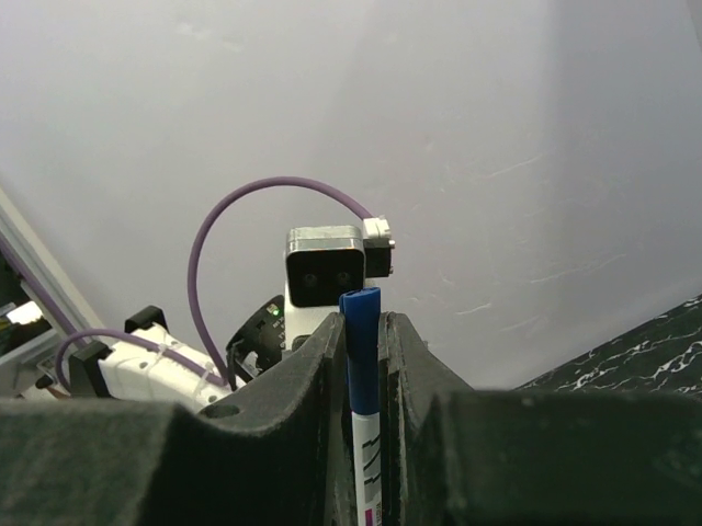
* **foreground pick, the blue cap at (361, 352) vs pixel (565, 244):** blue cap at (361, 352)
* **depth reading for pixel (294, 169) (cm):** 72.0
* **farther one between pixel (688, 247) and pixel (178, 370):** pixel (688, 247)
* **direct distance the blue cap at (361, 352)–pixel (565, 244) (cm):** 68.6
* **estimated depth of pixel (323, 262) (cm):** 25.1
